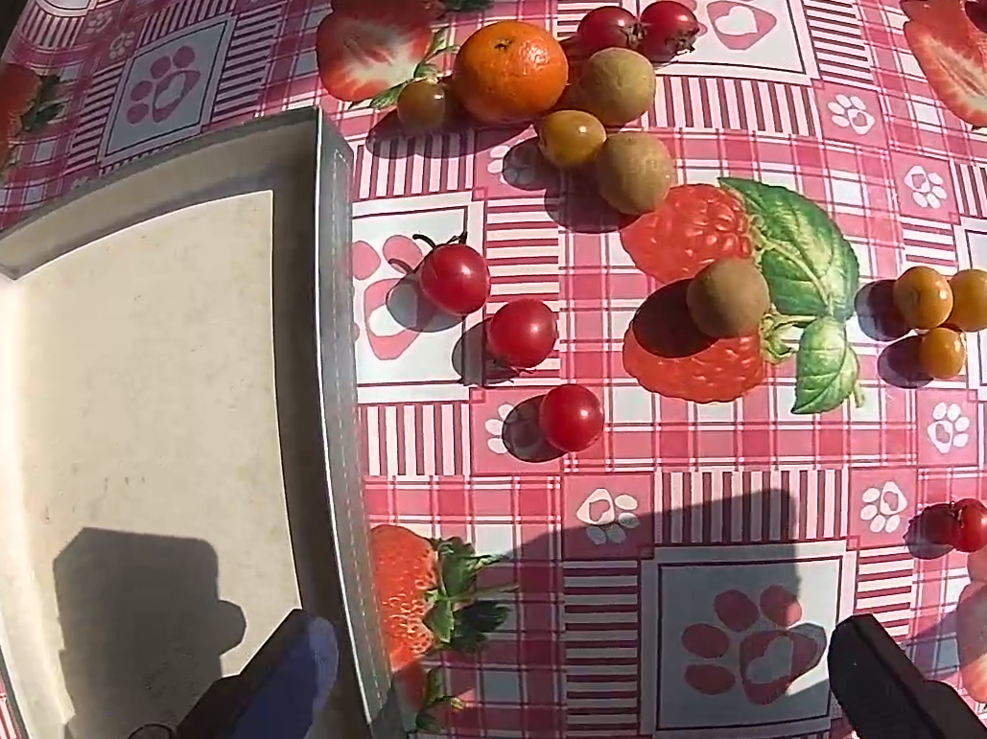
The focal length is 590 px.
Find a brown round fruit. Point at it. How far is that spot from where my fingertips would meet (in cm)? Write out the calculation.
Where the fingertips would meet: pixel (576, 598), depth: about 13.1 cm
Brown round fruit: pixel (726, 298), depth: about 17.2 cm
Forward = object depth - fingertip depth = 17.2 - 13.1 = 4.1 cm
Right of the fingertips: about 4.5 cm
Down from the fingertips: about -7.9 cm
Distance = sqrt(forward^2 + right^2 + down^2) = sqrt(4.1^2 + 4.5^2 + (-7.9)^2) = 10.0 cm
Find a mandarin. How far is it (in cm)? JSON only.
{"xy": [508, 72], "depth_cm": 16.2}
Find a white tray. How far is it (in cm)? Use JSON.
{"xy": [131, 404], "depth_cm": 19.3}
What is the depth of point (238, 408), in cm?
19.3
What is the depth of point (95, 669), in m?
0.196
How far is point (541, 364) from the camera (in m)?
0.195
